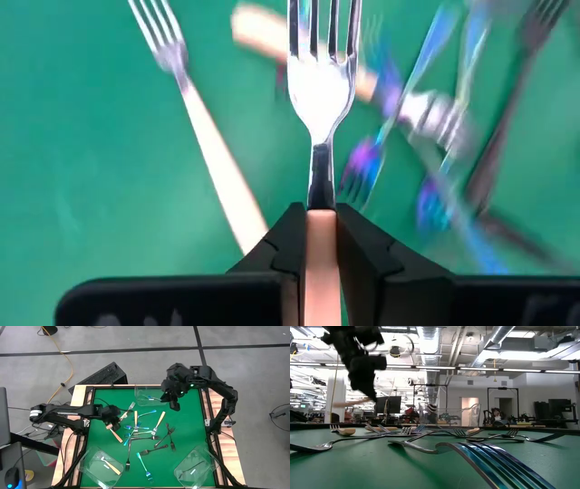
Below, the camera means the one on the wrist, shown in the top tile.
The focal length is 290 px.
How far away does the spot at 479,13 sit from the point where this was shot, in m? 0.235 m from the camera.
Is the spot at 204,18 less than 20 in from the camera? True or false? True
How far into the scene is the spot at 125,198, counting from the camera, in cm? Somewhere near 18.5 cm.
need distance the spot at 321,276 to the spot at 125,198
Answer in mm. That's roughly 149 mm.
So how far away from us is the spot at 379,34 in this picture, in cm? I'd say 22.3 cm.
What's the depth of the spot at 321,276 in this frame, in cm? Maybe 9.1 cm.
